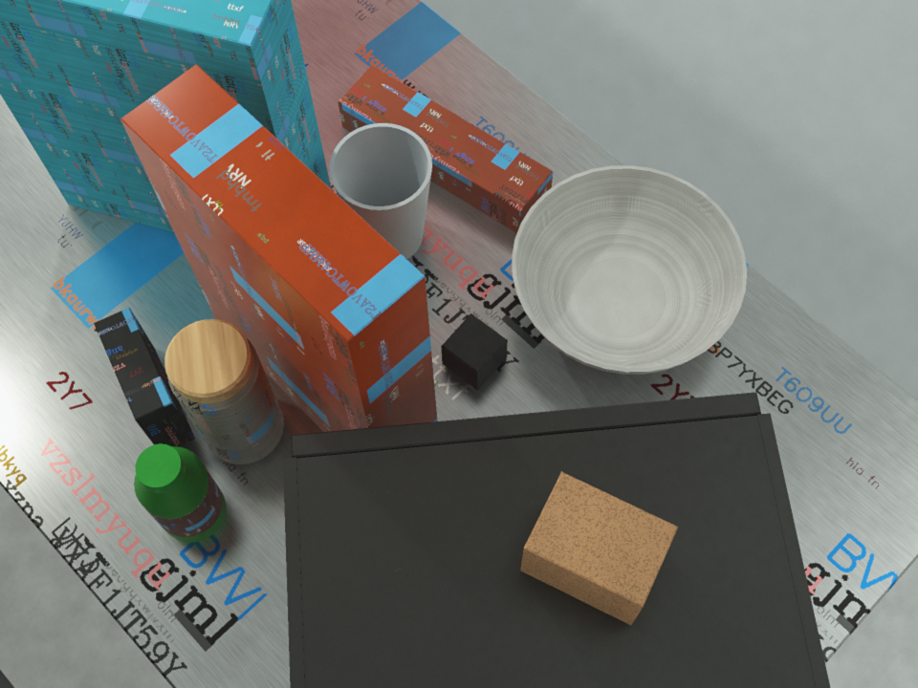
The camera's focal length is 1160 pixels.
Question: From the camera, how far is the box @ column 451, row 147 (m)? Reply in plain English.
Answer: The distance between the lens and the box @ column 451, row 147 is 0.939 meters.

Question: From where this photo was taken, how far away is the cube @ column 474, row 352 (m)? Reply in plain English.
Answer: The cube @ column 474, row 352 lies at roughly 0.866 meters from the camera.

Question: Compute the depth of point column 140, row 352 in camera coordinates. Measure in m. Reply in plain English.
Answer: Along the camera's viewing axis, point column 140, row 352 is 0.826 meters out.

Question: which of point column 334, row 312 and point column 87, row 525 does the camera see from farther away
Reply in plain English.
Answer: Comparing how far point column 334, row 312 and point column 87, row 525 are from the camera, the farther is point column 87, row 525.

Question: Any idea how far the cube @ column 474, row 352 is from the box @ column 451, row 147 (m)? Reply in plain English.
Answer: Measured point to point, the cube @ column 474, row 352 and the box @ column 451, row 147 are 0.182 meters apart.

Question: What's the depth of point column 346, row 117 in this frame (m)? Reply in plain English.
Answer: Point column 346, row 117 has a depth from the camera of 0.973 meters.

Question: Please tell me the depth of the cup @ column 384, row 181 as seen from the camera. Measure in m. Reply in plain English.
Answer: The range from the camera to the cup @ column 384, row 181 is 0.925 meters.

